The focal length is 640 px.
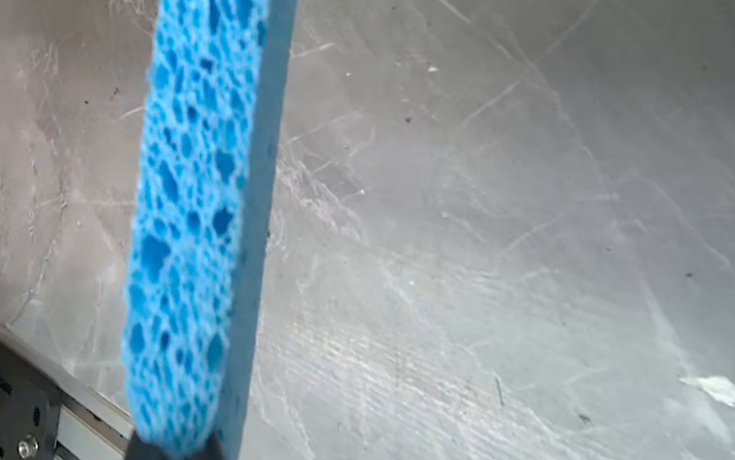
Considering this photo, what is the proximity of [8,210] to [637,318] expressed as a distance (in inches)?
13.92

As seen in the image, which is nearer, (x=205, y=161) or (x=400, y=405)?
(x=205, y=161)

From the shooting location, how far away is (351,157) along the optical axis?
291 mm

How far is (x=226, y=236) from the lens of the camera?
0.270ft

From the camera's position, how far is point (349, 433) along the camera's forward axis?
30.7cm

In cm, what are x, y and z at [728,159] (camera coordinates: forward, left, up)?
(24.0, -10.6, 2.4)

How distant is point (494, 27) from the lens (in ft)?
0.856

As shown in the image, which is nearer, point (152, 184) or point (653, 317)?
point (152, 184)

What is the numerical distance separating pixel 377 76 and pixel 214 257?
8.29 inches

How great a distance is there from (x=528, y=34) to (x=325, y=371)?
0.156 m

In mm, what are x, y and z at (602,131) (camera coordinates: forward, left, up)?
(252, -77, 34)

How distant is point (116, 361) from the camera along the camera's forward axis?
36.4cm

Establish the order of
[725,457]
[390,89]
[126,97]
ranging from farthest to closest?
[126,97] > [390,89] > [725,457]

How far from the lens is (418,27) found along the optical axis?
0.272 meters

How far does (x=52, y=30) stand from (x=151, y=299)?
1.146 ft

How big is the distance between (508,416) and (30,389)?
279 millimetres

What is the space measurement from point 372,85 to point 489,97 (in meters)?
0.047

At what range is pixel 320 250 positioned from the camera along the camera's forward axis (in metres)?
0.302

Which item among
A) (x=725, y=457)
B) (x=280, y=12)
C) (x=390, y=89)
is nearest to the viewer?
(x=280, y=12)

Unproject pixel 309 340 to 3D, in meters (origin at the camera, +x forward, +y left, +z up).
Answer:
(0.309, 0.029, -0.045)

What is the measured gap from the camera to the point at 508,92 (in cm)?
26.2

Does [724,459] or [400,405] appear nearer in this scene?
[724,459]

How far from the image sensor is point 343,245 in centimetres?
29.7
